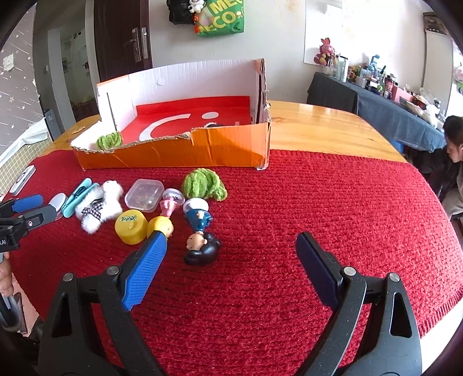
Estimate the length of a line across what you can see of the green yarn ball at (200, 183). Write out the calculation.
Physical span ≈ 3.6 cm
Endpoints: (183, 182), (223, 185)
Apparent span = √((223 − 183)² + (185 − 182)²) = 40 px
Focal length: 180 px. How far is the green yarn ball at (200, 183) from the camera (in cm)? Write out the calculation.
Distance from the camera = focal length × physical span ÷ apparent span = 180 × 3.6 ÷ 40 = 16.2 cm
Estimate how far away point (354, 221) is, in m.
0.136
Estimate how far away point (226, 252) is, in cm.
12.4
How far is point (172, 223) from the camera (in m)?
0.145
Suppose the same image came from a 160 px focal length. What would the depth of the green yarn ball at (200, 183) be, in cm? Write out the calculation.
Distance from the camera = focal length × physical span ÷ apparent span = 160 × 3.6 ÷ 40 = 14.4 cm
